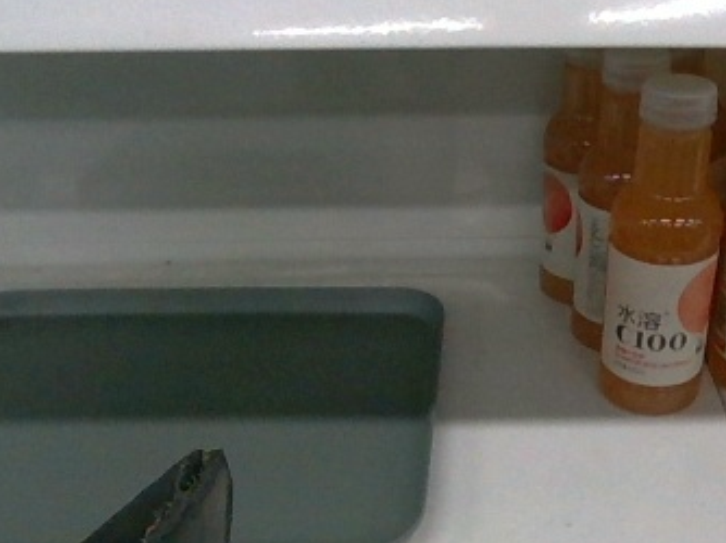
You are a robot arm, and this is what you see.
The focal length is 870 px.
Query: does the surface at <561, 450> exceed 100 cm in distance from the camera
Write 1 for yes and 0 for no.
Result: 0
Query: Report the depth value at the surface at <55, 346>. Give it in centimetres. Tell me briefly.
Result: About 62.8 cm.
Query: Can you tell how far the surface at <381, 398> is from the camera, in centimetres? Tell me briefly.
Result: 53.8 cm, roughly.
Query: What's the depth of the surface at <107, 42> in this frame, in centimetres? Tell me briefly.
Result: Around 26.3 cm.
